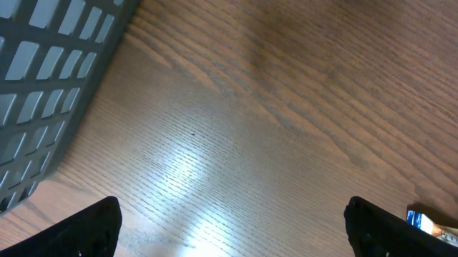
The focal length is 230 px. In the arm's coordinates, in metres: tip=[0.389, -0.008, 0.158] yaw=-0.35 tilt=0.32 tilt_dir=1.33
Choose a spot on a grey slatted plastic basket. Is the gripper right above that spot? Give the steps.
Grey slatted plastic basket: at (61, 34)
Where the gripper would land: (235, 138)
Gap right in the picture ≈ -0.116 m
Gap up in the picture ≈ 0.088 m
Picture right, in the arm's axes = (cos(yaw), sin(yaw)) = (cos(-0.35), sin(-0.35)) = (0.939, -0.343)
Picture up, in the arm's axes = (-sin(yaw), cos(yaw)) = (0.343, 0.939)
Move = gap right × picture right + gap up × picture up = -0.116 × (0.939, -0.343) + 0.088 × (0.343, 0.939) = (-0.079, 0.122) m
Goal = tip + move = (0.389, -0.008) + (-0.079, 0.122) = (0.310, 0.114) m
Distance to move = √((-0.079)² + 0.122²) = 0.145 m
Lined up (within 0.02 m)? 0.145 ≥ 0.02, so no
